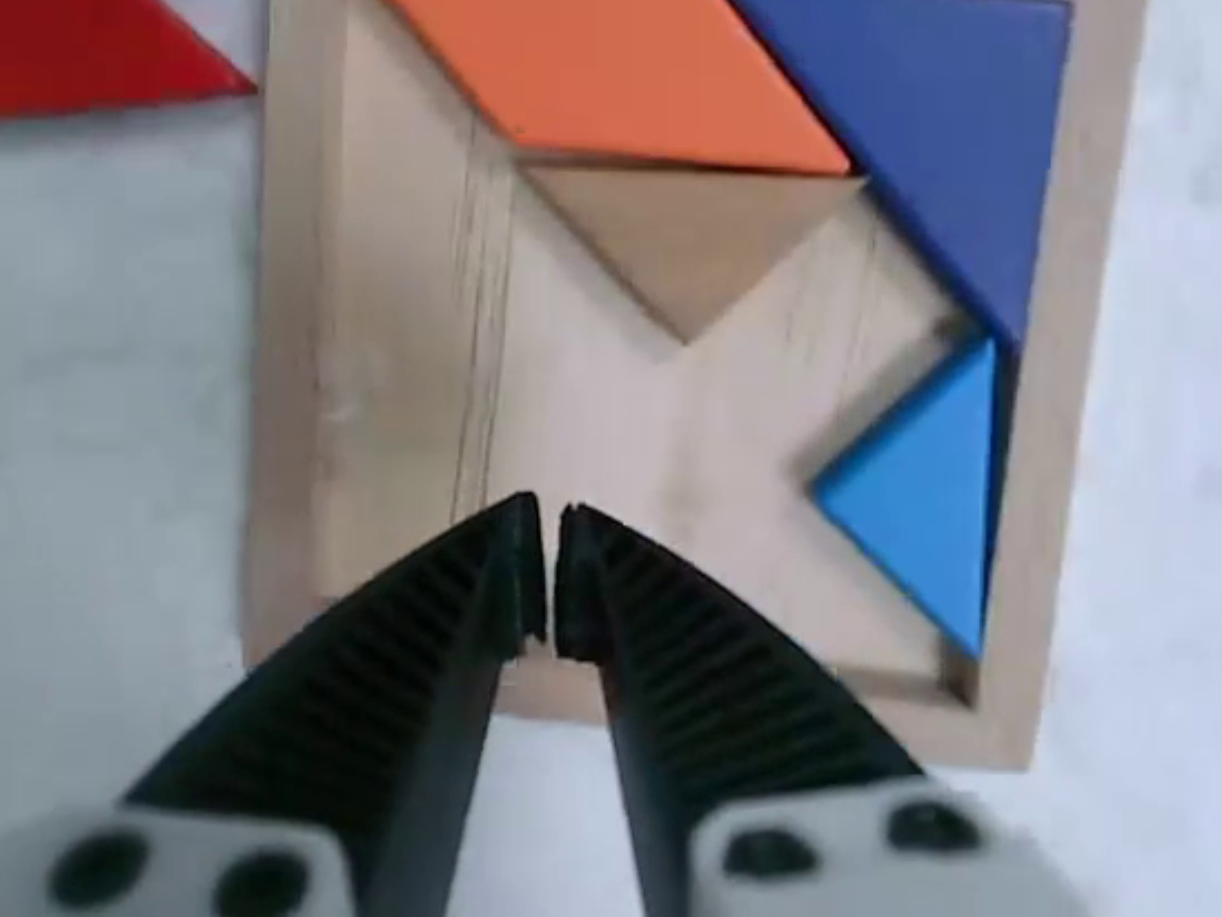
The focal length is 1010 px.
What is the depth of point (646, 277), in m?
0.158
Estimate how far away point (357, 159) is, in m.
0.163
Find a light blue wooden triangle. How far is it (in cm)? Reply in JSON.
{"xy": [931, 492], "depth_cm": 15.8}
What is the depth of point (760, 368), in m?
0.161
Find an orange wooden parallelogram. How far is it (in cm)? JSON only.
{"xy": [590, 50], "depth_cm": 15.0}
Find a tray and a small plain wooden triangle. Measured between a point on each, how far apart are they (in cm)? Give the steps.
Tray: pixel (297, 294), depth ~ 16.4 cm
Small plain wooden triangle: pixel (691, 239), depth ~ 15.6 cm
Difference across the image ~ 6.3 cm
Depth difference = 16.4 - 15.6 = 0.8 cm
Total distance = sqrt(difference across the image**2 + depth difference**2) = sqrt(6.3**2 + 0.8**2) = 6.4 cm
